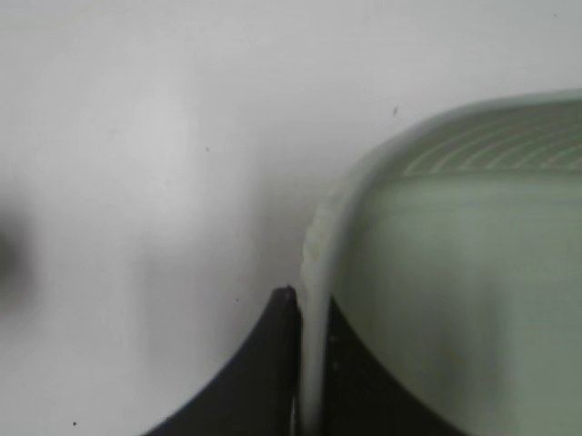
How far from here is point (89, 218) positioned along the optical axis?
208 mm

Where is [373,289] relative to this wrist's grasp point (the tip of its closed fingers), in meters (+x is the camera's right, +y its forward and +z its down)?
(0.031, 0.064, 0.000)

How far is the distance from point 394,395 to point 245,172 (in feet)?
0.518

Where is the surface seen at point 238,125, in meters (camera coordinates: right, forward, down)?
(-0.025, 0.215, -0.037)

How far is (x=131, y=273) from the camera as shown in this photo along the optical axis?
214 millimetres

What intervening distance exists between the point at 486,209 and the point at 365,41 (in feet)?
0.308

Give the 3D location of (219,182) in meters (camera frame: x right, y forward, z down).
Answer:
(-0.035, 0.217, -0.010)

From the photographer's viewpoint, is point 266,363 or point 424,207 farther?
point 424,207

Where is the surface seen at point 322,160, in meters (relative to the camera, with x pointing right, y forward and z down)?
(0.015, 0.220, -0.021)

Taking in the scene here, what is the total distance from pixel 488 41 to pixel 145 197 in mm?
179

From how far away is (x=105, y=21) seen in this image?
0.203 metres

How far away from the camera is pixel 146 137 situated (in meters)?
0.210

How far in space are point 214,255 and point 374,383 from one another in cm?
15.3

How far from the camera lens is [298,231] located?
0.724ft

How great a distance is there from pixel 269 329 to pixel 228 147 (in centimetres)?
13.5

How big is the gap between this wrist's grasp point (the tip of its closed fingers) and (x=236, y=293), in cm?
10.8

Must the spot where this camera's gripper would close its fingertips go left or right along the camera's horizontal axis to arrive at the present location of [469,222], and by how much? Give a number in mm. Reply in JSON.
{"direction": "right", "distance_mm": 72}

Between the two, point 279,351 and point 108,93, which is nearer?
point 279,351

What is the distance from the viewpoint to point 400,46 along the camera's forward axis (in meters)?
0.210

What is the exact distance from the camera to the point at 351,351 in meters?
0.086

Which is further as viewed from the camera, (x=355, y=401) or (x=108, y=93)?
(x=108, y=93)

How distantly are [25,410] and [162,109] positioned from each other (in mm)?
155

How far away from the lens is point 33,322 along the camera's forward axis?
8.23 inches

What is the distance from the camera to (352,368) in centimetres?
8.0

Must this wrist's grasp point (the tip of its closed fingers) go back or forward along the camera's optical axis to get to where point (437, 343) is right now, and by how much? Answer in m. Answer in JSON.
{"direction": "forward", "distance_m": 0.069}
